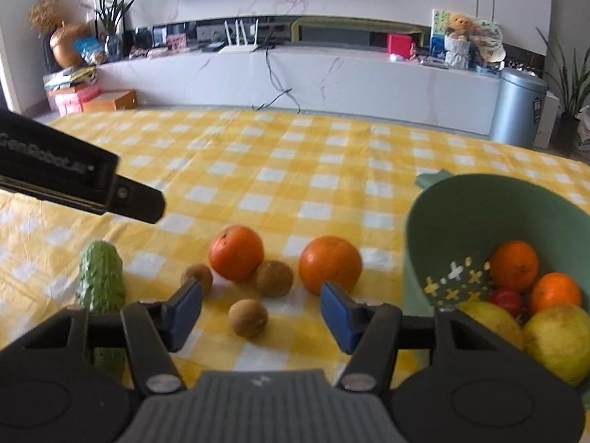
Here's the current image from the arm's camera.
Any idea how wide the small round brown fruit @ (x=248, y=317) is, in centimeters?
2.7 cm
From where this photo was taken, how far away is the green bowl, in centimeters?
23.0 cm
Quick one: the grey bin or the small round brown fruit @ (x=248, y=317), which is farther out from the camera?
the grey bin
